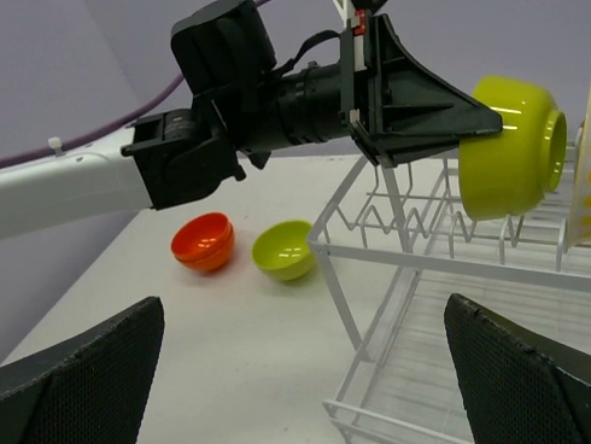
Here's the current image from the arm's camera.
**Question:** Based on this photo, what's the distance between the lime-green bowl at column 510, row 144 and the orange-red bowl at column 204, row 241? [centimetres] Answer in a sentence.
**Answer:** A string stretched from the lime-green bowl at column 510, row 144 to the orange-red bowl at column 204, row 241 would measure 63.3 cm.

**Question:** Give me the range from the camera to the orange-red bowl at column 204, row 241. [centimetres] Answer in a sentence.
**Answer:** In camera coordinates, the orange-red bowl at column 204, row 241 has a depth of 86.2 cm.

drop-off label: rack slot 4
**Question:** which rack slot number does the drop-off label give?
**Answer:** the label says rack slot 4.

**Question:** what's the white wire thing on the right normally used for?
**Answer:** holding and drying dishes

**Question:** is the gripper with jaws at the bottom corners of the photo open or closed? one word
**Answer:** open

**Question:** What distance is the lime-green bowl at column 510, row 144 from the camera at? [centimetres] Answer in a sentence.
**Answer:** The lime-green bowl at column 510, row 144 lies at roughly 31.6 cm from the camera.

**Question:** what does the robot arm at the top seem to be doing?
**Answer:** handling a bowl at the dish rack

